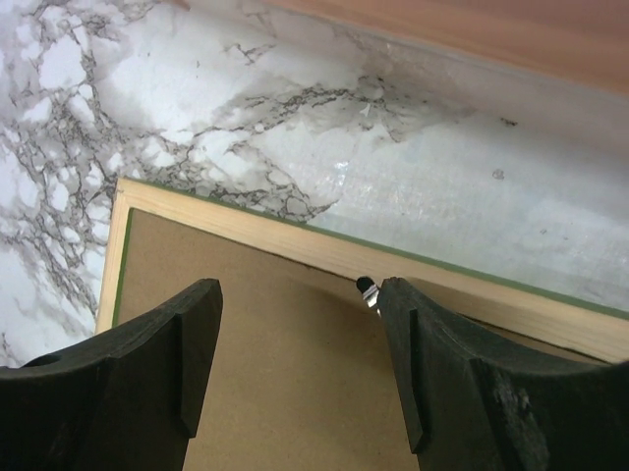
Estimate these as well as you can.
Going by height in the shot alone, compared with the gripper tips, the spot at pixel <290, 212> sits higher.
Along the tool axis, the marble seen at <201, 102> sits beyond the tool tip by 124 millimetres.
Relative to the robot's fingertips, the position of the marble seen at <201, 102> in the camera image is higher.
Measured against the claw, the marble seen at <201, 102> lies left.
